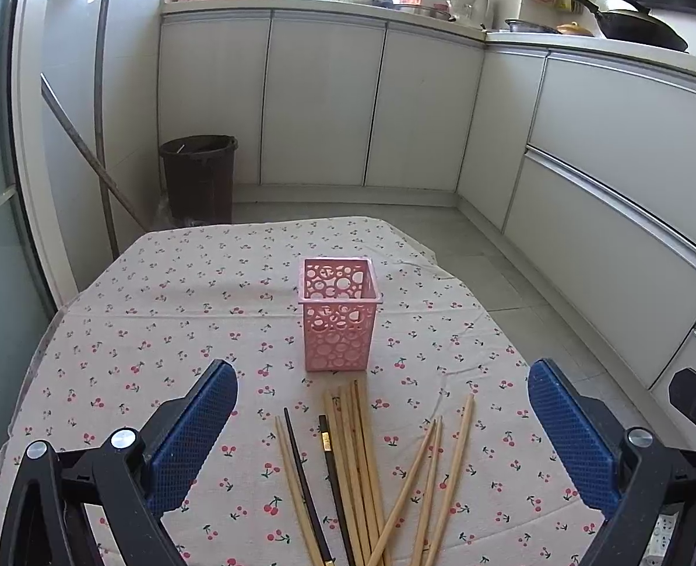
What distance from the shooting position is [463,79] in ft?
3.80

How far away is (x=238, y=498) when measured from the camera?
25.2 cm

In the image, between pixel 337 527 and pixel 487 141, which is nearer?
pixel 337 527

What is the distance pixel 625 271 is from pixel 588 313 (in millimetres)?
165

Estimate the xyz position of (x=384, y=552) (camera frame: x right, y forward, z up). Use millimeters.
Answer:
(22, 221, -209)

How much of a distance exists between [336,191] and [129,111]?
828 millimetres

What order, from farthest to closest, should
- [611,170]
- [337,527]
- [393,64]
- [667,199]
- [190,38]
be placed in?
1. [393,64]
2. [190,38]
3. [611,170]
4. [667,199]
5. [337,527]

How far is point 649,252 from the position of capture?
0.56 meters

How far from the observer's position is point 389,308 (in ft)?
1.57

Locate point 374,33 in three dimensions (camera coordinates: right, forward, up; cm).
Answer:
(7.1, 102.3, 85.4)

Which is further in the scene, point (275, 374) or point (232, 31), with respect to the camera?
point (232, 31)

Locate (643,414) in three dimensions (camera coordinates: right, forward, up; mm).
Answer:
(678, 590, -325)

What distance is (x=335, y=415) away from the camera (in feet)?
1.11

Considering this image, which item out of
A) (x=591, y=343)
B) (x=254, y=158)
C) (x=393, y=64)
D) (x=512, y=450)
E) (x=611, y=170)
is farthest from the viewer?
(x=254, y=158)

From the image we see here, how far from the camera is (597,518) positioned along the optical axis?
22.4 cm

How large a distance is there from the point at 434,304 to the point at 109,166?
871 mm

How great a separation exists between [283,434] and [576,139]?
938 mm

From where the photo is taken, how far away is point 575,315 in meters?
0.85

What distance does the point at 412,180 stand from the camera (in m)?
1.39

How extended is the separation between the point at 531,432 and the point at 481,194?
1101mm

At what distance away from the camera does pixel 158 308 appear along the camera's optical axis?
432mm

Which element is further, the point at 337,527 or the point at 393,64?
the point at 393,64

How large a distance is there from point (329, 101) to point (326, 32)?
25.3cm
